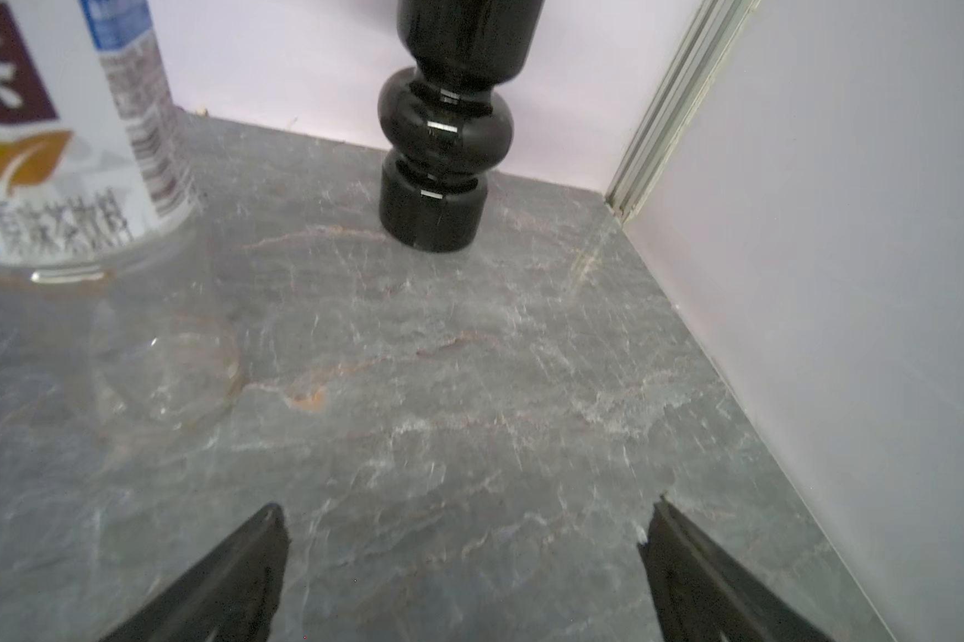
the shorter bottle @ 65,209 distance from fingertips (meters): 0.127
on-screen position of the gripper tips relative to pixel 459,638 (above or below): above
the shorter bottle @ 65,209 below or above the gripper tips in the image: above
